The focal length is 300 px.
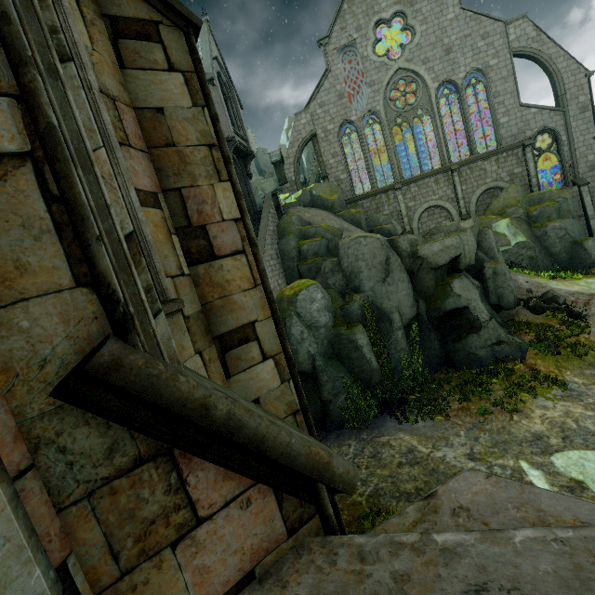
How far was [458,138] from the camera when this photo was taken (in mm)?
36469

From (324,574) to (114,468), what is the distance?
131cm

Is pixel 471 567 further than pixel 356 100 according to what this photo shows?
No

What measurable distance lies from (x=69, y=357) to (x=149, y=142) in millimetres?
2862

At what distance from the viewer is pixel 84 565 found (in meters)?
1.37

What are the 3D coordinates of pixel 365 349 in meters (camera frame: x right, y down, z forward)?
(3.15, 2.38, 13.71)

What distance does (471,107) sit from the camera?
30641mm

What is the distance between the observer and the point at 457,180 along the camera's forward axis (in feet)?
86.7

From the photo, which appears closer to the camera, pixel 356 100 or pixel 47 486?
pixel 47 486

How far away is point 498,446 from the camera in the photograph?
10.3 meters

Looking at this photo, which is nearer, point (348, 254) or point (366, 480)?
point (366, 480)

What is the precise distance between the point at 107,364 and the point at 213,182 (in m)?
2.90

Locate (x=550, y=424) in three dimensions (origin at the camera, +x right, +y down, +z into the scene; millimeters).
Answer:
(8888, 4452, 10438)

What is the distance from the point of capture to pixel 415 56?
2583cm

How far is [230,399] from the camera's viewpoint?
168 centimetres

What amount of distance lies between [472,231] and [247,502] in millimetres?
19506

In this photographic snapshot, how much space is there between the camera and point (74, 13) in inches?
109

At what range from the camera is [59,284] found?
1363 millimetres

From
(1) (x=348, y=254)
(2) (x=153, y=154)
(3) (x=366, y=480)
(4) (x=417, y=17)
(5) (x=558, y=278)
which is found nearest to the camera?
(2) (x=153, y=154)

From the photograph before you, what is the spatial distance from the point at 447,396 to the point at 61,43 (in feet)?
51.9

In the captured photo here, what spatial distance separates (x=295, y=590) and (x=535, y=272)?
84.3ft

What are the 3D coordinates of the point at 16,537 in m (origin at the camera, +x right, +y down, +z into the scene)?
(-1.07, 0.92, 1.13)

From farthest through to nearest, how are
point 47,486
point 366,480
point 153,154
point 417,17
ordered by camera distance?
point 417,17 → point 366,480 → point 153,154 → point 47,486
